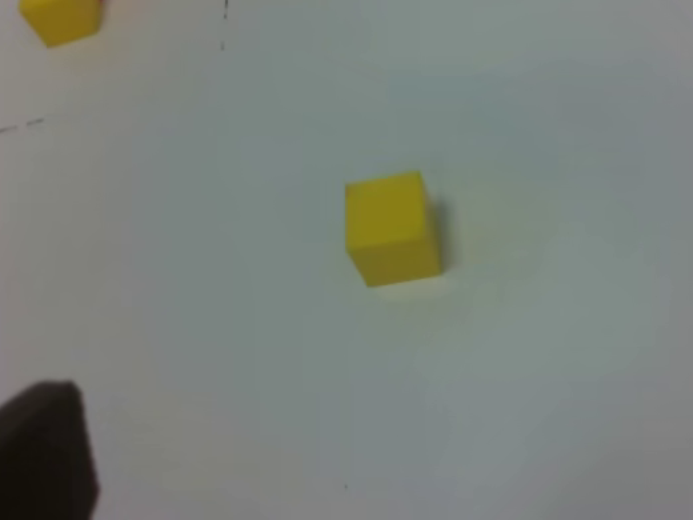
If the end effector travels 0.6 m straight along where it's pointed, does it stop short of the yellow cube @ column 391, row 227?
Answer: No.
